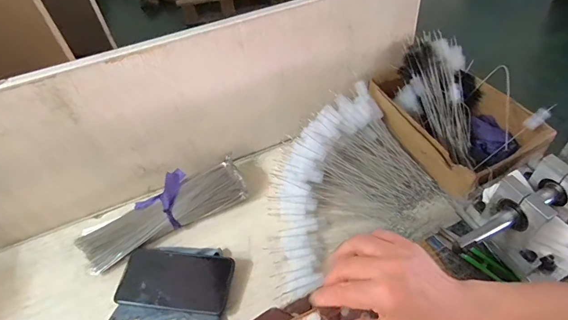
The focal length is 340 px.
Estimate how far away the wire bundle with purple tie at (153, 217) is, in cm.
55.6
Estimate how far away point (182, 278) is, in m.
0.489
